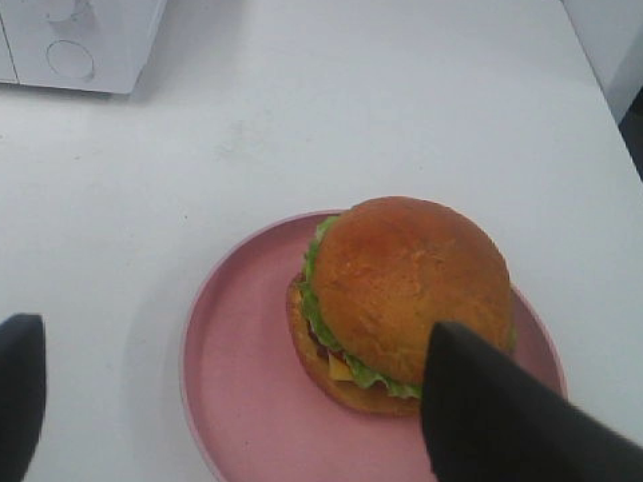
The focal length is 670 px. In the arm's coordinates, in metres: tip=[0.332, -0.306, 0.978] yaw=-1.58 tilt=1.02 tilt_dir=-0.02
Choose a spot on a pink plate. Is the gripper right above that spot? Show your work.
Pink plate: pixel (255, 430)
Where the gripper would land: below the picture
Gap right in the picture ≈ 0.016 m
Gap up in the picture ≈ 0.069 m
Picture right, in the arm's axes = (cos(yaw), sin(yaw)) = (cos(-1.58), sin(-1.58)) = (-0.009, -1.000)
Picture up, in the arm's axes = (-sin(yaw), cos(yaw)) = (1.000, -0.009)
Move = gap right × picture right + gap up × picture up = 0.016 × (-0.009, -1.000) + 0.069 × (1.000, -0.009) = (0.069, -0.017) m
Target = tip + move = (0.332, -0.306) + (0.069, -0.017) = (0.401, -0.323) m
Distance to move = √(0.069² + (-0.017)²) = 0.071 m
Lined up (within 0.02 m)? 0.071 ≥ 0.02, so no
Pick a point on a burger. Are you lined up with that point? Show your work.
Burger: pixel (404, 303)
Where the gripper would land: below the picture
Gap right in the picture ≈ 0.081 m
Gap up in the picture ≈ 0.097 m
Picture right, in the arm's axes = (cos(yaw), sin(yaw)) = (cos(-1.58), sin(-1.58)) = (-0.009, -1.000)
Picture up, in the arm's axes = (-sin(yaw), cos(yaw)) = (1.000, -0.009)
Move = gap right × picture right + gap up × picture up = 0.081 × (-0.009, -1.000) + 0.097 × (1.000, -0.009) = (0.096, -0.082) m
Target = tip + move = (0.332, -0.306) + (0.096, -0.082) = (0.428, -0.388) m
Distance to move = √(0.096² + (-0.082)²) = 0.126 m
Lined up (within 0.02 m)? 0.126 ≥ 0.02, so no
